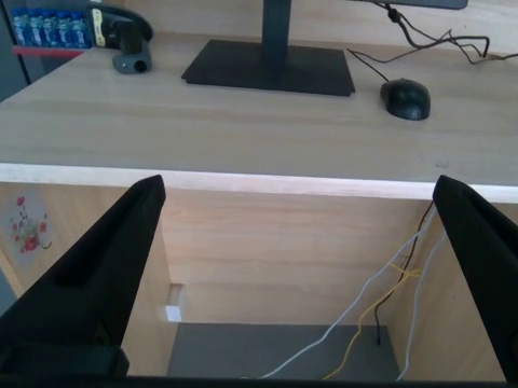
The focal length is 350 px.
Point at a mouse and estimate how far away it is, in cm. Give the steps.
Position in the image: (404, 93)
Edge pixels: (382, 99), (430, 99)
Apparent size = 430 - 382 = 48 px
Actual size ≈ 5.4 cm
Distance from the camera = focal length * actual size / apparent size = 350 * 5.4 / 48 = 39.4 cm
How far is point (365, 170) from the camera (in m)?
0.293
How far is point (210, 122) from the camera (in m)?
0.355
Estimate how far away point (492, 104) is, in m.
0.472
